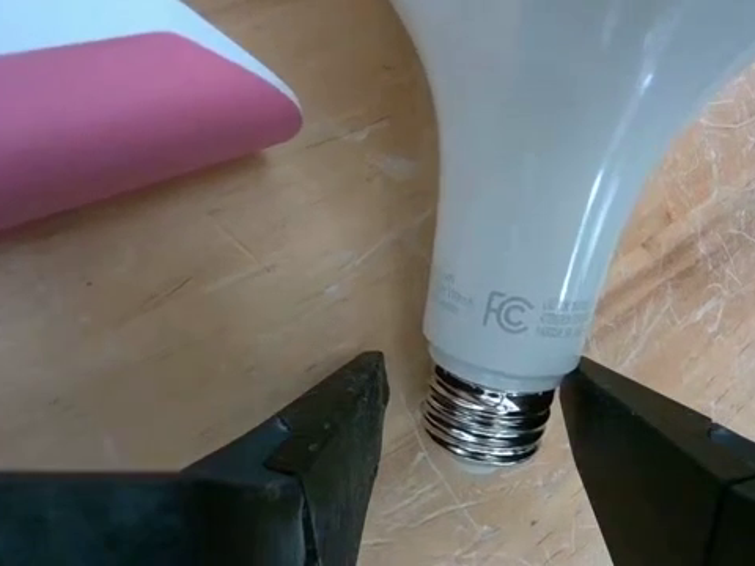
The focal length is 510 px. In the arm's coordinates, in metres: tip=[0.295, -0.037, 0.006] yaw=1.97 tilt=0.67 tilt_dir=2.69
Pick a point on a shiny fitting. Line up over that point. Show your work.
Shiny fitting: at (485, 423)
Going straight down, the gripper lands at: (457, 376)
Gap right in the picture ≈ -0.002 m
Gap up in the picture ≈ -0.008 m
Picture right, in the arm's axes = (cos(yaw), sin(yaw)) = (cos(1.97), sin(1.97)) = (-0.389, 0.921)
Picture up, in the arm's axes = (-sin(yaw), cos(yaw)) = (-0.921, -0.389)
Move = gap right * picture right + gap up * picture up = -0.002 * (-0.389, 0.921) + (-0.008) * (-0.921, -0.389) = (0.008, 0.001) m
New position = tip + move = (0.295, -0.037) + (0.008, 0.001) = (0.303, -0.036) m
Length of the move = sqrt(0.008^2 + 0.001^2) = 0.008 m
Lined up before moving (within 0.02 m)? 0.008 < 0.02, so yes
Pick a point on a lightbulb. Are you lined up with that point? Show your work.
Lightbulb: at (571, 79)
Going straight down, the gripper lands at: (457, 376)
Gap right in the picture ≈ -0.003 m
Gap up in the picture ≈ 0.049 m
Picture right, in the arm's axes = (cos(yaw), sin(yaw)) = (cos(1.97), sin(1.97)) = (-0.389, 0.921)
Picture up, in the arm's axes = (-sin(yaw), cos(yaw)) = (-0.921, -0.389)
Move = gap right * picture right + gap up * picture up = -0.003 * (-0.389, 0.921) + 0.049 * (-0.921, -0.389) = (-0.044, -0.022) m
New position = tip + move = (0.295, -0.037) + (-0.044, -0.022) = (0.251, -0.059) m
Length of the move = sqrt((-0.044)^2 + (-0.022)^2) = 0.049 m
Lined up (within 0.02 m)? 0.049 >= 0.02, so no
